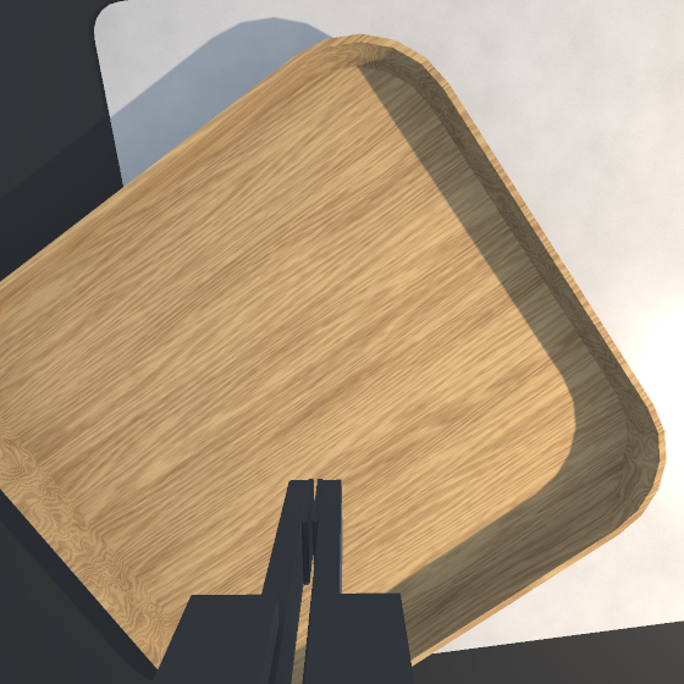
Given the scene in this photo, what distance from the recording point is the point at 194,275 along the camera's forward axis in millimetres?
292

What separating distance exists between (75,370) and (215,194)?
0.421ft

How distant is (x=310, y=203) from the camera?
0.287 metres

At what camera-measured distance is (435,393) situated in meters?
0.304

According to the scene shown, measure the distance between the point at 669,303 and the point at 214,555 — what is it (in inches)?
12.03

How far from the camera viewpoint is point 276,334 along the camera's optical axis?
29.8 cm

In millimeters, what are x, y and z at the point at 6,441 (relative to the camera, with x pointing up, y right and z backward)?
(-56, -189, -296)

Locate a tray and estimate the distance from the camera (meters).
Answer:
(319, 356), 0.300 meters

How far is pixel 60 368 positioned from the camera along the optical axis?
299mm

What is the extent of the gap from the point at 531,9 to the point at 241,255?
201 mm

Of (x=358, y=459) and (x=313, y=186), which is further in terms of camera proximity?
(x=358, y=459)

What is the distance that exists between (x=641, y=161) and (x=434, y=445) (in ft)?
0.640

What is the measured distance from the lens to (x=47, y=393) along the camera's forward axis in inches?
11.87

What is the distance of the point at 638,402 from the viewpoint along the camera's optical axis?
0.282 metres

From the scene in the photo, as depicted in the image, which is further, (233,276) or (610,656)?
(610,656)

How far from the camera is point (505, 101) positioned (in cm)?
28.3

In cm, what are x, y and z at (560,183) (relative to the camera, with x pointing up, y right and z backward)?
(8.7, 12.0, -29.0)

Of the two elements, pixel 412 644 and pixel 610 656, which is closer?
pixel 412 644
